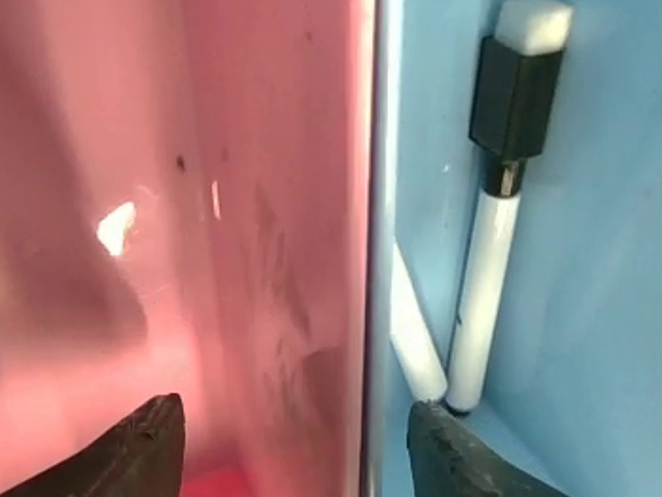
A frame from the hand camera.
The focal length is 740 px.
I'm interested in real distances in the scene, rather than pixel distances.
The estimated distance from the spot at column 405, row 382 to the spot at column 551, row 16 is 9.6 cm.
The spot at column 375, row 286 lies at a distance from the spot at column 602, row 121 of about 8.6 cm.
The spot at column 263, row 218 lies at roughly 10.7 cm from the camera.
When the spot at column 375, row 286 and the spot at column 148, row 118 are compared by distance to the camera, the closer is the spot at column 375, row 286.
